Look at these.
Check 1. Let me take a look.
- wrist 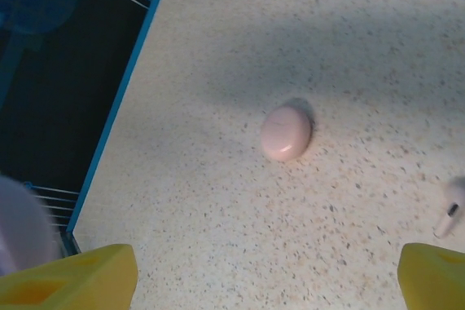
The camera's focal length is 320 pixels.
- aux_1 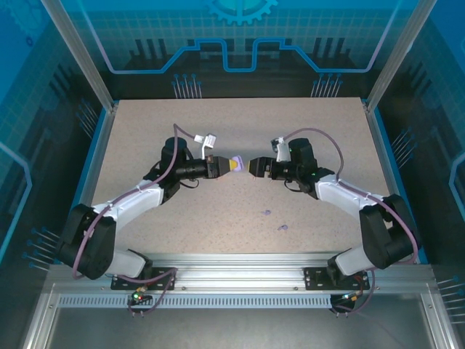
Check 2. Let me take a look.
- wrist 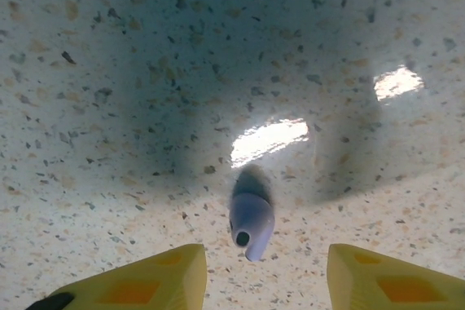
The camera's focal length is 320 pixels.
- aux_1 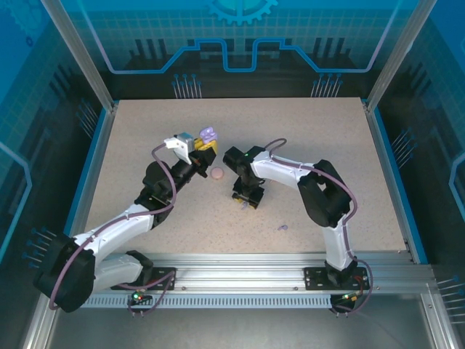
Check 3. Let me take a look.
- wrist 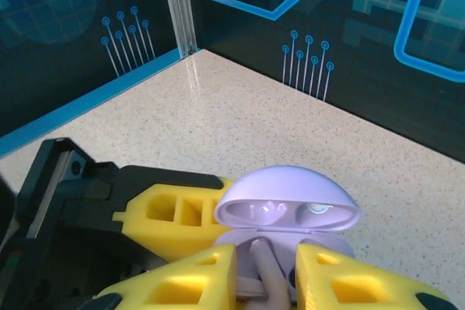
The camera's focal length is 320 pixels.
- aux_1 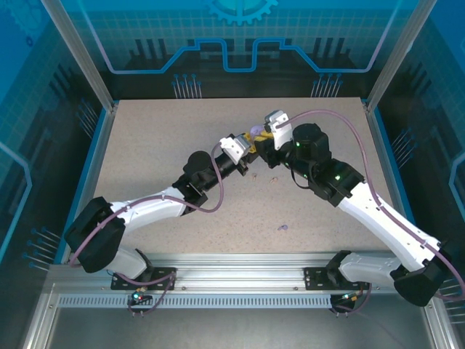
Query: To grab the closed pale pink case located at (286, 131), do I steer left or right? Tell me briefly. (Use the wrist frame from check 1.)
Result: That's right.
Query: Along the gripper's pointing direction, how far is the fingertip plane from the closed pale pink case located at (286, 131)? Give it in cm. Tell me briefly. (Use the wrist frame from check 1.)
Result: 17 cm.
